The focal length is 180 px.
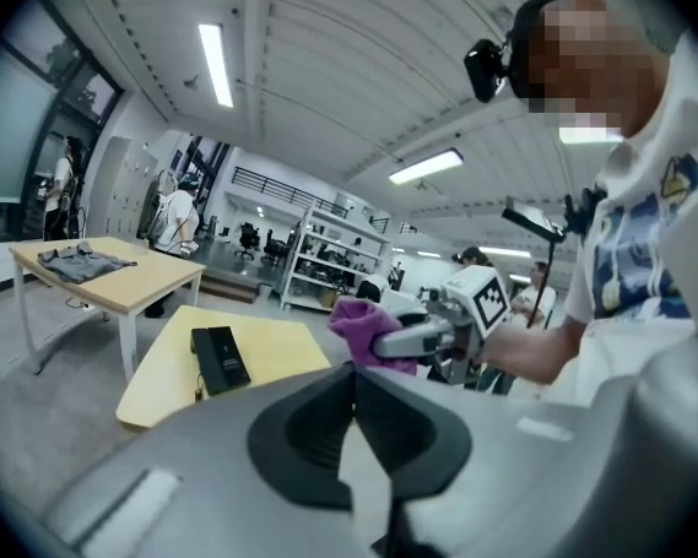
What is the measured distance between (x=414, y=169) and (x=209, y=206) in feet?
21.972

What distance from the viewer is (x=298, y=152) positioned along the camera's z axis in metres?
2.962

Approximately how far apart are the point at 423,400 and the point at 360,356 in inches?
5.14

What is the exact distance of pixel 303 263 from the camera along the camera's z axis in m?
3.286

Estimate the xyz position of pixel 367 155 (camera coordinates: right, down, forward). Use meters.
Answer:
(0.283, -1.908, 2.519)

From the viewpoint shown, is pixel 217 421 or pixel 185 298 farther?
pixel 185 298

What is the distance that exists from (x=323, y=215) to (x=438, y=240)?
10.060 feet

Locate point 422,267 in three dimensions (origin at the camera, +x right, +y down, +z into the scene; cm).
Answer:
(202.4, -30.3, 487.7)

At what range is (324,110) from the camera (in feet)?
5.843

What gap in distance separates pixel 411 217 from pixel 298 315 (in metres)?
3.250

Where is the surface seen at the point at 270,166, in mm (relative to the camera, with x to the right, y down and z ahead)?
(-2701, -3883, 5489)

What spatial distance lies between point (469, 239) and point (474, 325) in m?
5.132

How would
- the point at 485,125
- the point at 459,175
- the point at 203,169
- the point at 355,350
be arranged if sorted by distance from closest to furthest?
the point at 355,350, the point at 485,125, the point at 459,175, the point at 203,169

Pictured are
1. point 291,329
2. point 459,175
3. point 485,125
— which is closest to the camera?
point 291,329

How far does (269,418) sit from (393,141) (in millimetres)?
2756

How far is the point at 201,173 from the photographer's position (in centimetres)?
434.1

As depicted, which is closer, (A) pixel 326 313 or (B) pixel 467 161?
(B) pixel 467 161

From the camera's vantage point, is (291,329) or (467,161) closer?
(291,329)

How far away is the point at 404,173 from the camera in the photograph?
2121mm

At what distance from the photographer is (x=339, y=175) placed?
3.415 metres

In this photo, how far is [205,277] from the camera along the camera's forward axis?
8.392ft

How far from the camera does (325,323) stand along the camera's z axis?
121.72 inches

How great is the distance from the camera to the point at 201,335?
1.352 ft
